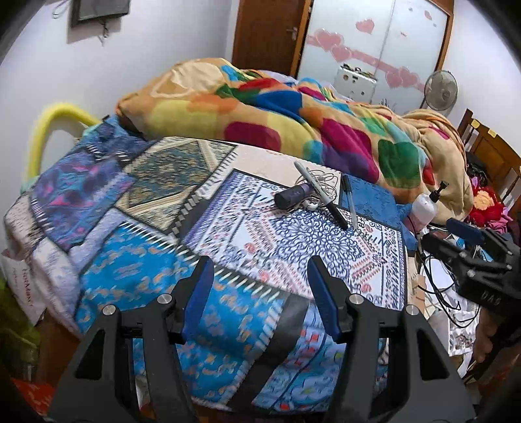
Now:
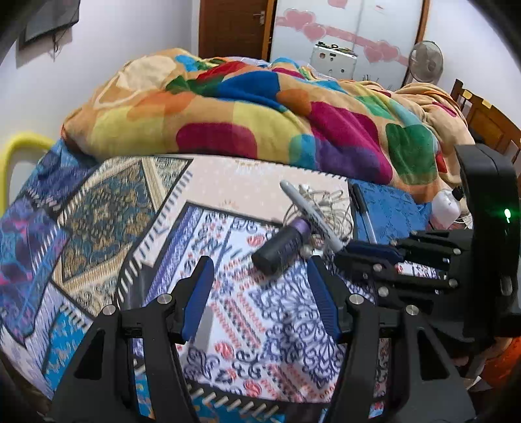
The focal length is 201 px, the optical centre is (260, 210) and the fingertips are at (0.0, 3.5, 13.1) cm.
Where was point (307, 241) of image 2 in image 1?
[308, 198]
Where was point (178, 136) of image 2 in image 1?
[227, 129]
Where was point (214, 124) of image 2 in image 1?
[253, 125]
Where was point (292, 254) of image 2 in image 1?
[297, 201]
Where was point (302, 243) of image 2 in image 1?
[304, 198]
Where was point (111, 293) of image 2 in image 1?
[174, 213]
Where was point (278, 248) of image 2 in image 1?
[290, 193]
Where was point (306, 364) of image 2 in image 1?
[300, 266]
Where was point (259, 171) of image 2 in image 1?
[281, 158]
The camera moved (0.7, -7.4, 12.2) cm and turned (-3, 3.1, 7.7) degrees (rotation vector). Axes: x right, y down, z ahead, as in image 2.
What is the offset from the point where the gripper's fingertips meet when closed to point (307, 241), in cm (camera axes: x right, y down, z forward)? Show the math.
Same point in image 1: (308, 198)
Lens distortion: small
Without the rotation = (308, 198) rotated by (3, -3.1, -7.7) degrees = (294, 182)
Shift in y = 182 - 241 = -59 px
Pixels from centre = 182 - 210 = -28 px
Depth = (focal length * move down - pixels from centre * move ahead) / shift = (201 * (-7.4) - (-28) * 12.2) / (-59) = (-1487.4 - (-341.6)) / (-59) = -1145.8 / (-59) = 19.4 cm
Right of the camera ≈ 4.7 cm
Down from the camera ≈ 3.2 cm
Offset = (right, down, depth) - fingertips = (4.7, 3.2, 19.4) - (0.0, 3.5, 13.1) = (4.7, -0.3, 6.3) cm
Would closing now pinch that exact spot? no
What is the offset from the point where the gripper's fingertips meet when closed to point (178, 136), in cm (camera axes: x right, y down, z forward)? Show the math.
Same point in image 1: (227, 129)
Lens distortion: too large to triangulate
Estimated depth ≈ 29.7 cm
Right of the camera ≈ -13.6 cm
Down from the camera ≈ -12.2 cm
Offset = (right, down, depth) - fingertips = (-13.6, -12.2, 29.7) - (0.0, 3.5, 13.1) = (-13.6, -15.7, 16.6) cm
Would closing now pinch that exact spot? no
